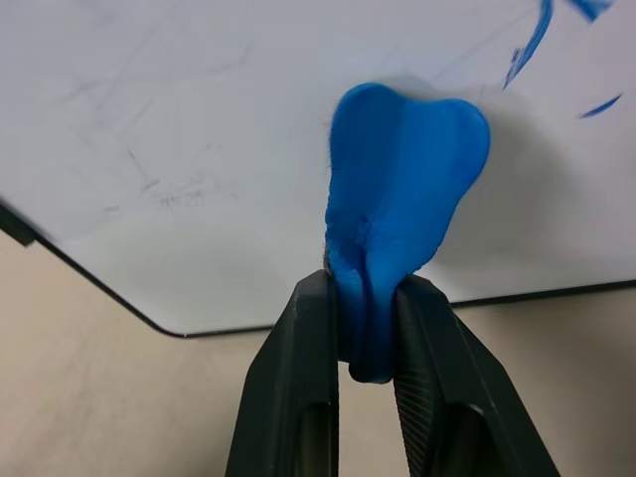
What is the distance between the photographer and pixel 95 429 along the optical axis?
20.5cm

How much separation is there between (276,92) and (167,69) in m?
0.028

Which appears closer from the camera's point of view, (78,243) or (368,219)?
(368,219)

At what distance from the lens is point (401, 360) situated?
0.254 feet

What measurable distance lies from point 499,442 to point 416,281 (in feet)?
0.115

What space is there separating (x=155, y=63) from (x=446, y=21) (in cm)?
6.9

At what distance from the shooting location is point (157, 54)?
94mm

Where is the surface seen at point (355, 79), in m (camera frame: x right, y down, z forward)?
(0.010, -0.038, 0.094)

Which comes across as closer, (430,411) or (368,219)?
(430,411)

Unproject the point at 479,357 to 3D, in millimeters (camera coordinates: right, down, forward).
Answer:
(28, 20, 67)

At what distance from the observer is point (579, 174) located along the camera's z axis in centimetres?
10.2

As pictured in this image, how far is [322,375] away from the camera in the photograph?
62 millimetres

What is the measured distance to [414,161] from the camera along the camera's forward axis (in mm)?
88

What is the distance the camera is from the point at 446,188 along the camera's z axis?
0.287ft

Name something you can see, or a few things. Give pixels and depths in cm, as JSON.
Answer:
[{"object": "single eraser", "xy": [402, 209], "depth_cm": 8.8}]

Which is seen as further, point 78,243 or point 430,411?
point 78,243

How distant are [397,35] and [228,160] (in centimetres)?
5.7

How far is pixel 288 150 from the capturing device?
110mm
